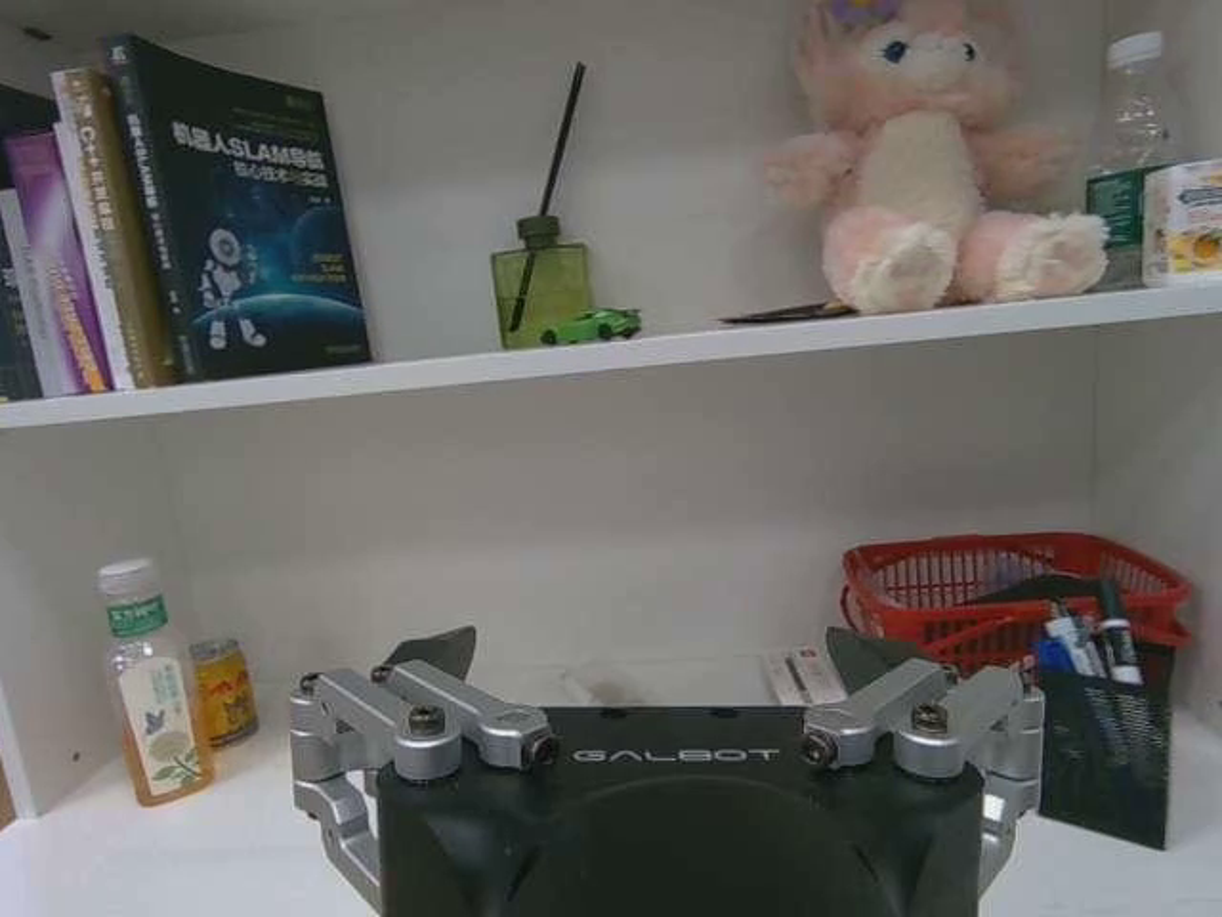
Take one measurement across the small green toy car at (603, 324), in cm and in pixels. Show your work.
True span ~ 7.5 cm
Edge pixels: (544, 331), (640, 320)
Span in the image = sqrt((640 - 544)**2 + (331 - 320)**2) = 97 px
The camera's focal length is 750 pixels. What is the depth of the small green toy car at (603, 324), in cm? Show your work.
Distance from the camera = focal length * true span / span in the image = 750 * 7.5 / 97 = 58.0 cm
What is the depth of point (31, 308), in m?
0.610
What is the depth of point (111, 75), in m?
0.495
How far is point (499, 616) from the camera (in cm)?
79.4
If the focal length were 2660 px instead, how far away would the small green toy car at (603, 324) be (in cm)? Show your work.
Distance from the camera = focal length * true span / span in the image = 2660 * 7.5 / 97 = 205.7 cm
